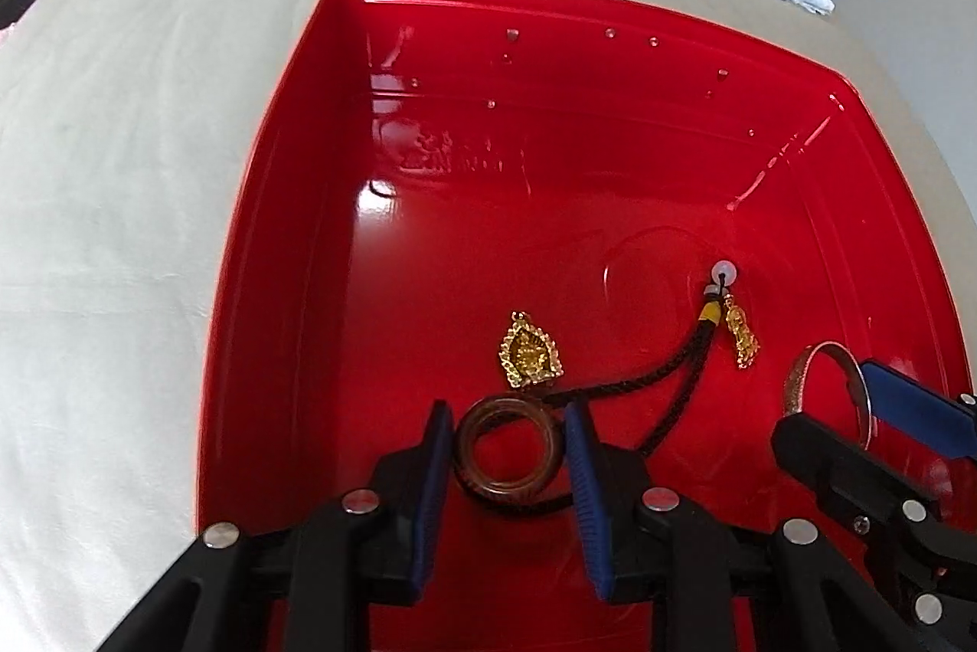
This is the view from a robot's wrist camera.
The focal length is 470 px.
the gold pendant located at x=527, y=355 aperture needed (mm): 20
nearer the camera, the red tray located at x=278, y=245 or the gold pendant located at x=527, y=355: red tray
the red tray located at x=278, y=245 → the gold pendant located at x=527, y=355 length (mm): 88
